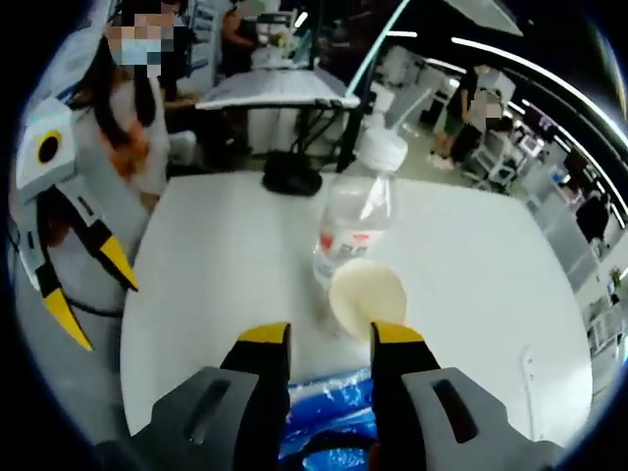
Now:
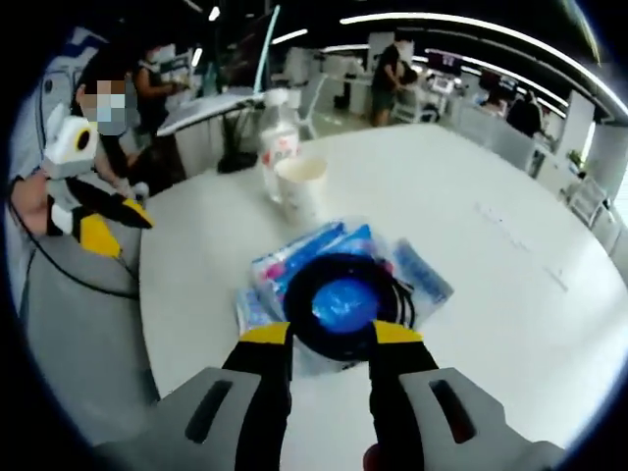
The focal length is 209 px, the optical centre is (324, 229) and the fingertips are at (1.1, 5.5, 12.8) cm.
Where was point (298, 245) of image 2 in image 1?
[317, 389]
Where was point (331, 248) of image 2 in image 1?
[344, 422]
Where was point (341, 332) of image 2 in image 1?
out of view
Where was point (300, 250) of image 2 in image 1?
[316, 399]
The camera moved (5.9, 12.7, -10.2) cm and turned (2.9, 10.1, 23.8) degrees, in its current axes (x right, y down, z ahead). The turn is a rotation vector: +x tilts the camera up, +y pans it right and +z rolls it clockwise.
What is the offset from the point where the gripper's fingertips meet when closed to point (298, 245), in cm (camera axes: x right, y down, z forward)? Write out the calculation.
Match in image 1: (317, 389)
Lens distortion: too large to triangulate
Estimated depth ≈ 24.4 cm
Right of the camera = (x − centre x) × depth / focal length = (298 − 324) × 24.4 / 209 = -3.0 cm
Down from the camera = (y − centre y) × depth / focal length = (245 − 229) × 24.4 / 209 = 1.9 cm
Offset = (right, down, depth) − fingertips = (-3.0, 1.9, 24.4) − (1.1, 5.5, 12.8) = (-4.1, -3.6, 11.6) cm
Would the fingertips close on that exact spot? no
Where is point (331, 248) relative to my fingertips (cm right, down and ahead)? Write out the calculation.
Match in image 1: (344, 422)
Lens distortion: too large to triangulate
Estimated depth ≈ 21.7 cm
Right of the camera = (x − centre x) × depth / focal length = (331 − 324) × 21.7 / 209 = 0.7 cm
Down from the camera = (y − centre y) × depth / focal length = (248 − 229) × 21.7 / 209 = 2.0 cm
Offset = (right, down, depth) − fingertips = (0.7, 2.0, 21.7) − (1.1, 5.5, 12.8) = (-0.4, -3.5, 8.9) cm
Would the fingertips close on that exact spot? no
